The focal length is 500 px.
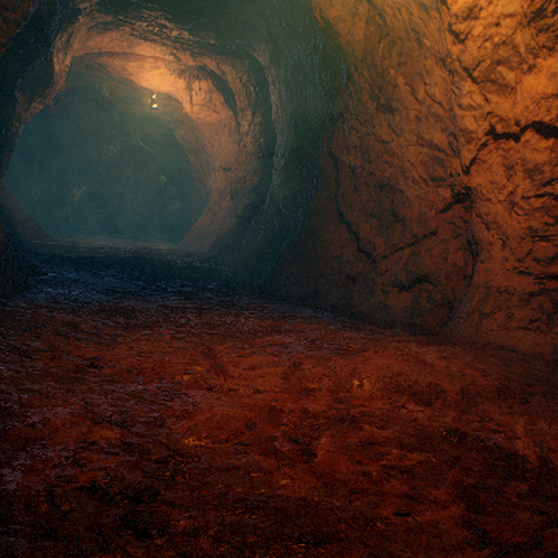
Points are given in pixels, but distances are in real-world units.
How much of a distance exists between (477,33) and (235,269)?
6.05 metres

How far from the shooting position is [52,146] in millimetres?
17854

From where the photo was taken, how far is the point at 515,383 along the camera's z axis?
3650 millimetres

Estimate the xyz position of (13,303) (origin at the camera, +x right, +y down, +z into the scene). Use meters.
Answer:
(-2.50, 0.26, 5.01)

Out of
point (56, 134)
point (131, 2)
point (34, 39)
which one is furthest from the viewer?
point (56, 134)

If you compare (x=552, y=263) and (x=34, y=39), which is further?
(x=34, y=39)

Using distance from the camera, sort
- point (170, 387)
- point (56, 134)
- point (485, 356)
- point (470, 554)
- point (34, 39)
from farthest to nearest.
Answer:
point (56, 134) > point (34, 39) > point (485, 356) > point (170, 387) > point (470, 554)

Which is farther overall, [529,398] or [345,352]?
[345,352]

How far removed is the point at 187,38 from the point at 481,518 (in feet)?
35.2

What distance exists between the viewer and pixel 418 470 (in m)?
2.47

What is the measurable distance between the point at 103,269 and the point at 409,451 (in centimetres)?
708

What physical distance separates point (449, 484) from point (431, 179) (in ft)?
15.7

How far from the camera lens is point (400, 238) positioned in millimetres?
6680

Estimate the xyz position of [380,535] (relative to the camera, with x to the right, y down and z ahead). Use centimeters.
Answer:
(40, 100, 185)

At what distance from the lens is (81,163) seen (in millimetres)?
18327

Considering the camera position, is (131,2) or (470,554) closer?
(470,554)

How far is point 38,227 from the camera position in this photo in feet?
42.2

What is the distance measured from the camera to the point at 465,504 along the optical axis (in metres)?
2.15

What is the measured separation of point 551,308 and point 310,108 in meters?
6.44

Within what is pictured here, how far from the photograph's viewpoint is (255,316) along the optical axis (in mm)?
5863

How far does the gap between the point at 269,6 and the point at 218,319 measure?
20.8 feet

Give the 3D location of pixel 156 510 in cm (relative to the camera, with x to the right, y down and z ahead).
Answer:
(-47, 91, 195)

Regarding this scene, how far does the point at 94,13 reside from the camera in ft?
34.0
